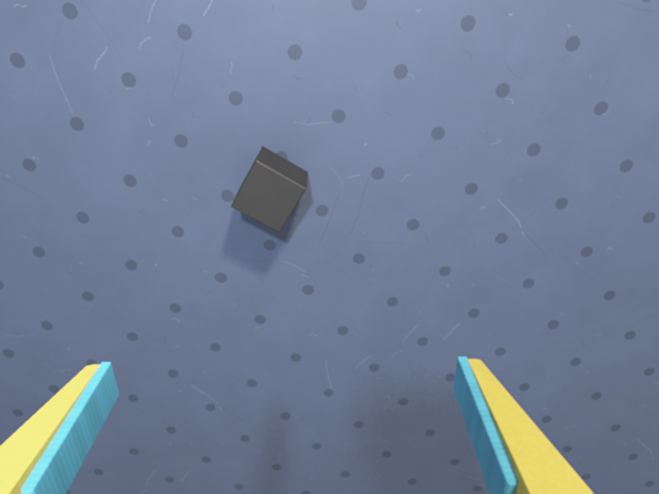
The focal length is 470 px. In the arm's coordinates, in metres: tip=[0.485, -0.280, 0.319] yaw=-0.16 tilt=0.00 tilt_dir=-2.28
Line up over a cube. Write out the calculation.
Cube: pixel (271, 189)
Where the gripper would land: (311, 132)
Error right in the image ≈ -0.028 m
Error up in the image ≈ -0.030 m
Image right, in the arm's axes = (cos(yaw), sin(yaw)) = (cos(-0.16), sin(-0.16)) = (0.987, -0.159)
Image up, in the arm's axes = (-sin(yaw), cos(yaw)) = (0.159, 0.987)
Move = error right × image right + error up × image up = -0.028 × (0.987, -0.159) + (-0.030) × (0.159, 0.987) = (-0.032, -0.025) m
Goal = tip + move = (0.485, -0.280) + (-0.032, -0.025) = (0.453, -0.305) m
Length of the move = √((-0.032)² + (-0.025)²) = 0.041 m
Already lined up (within 0.02 m)? 0.041 ≥ 0.02, so no
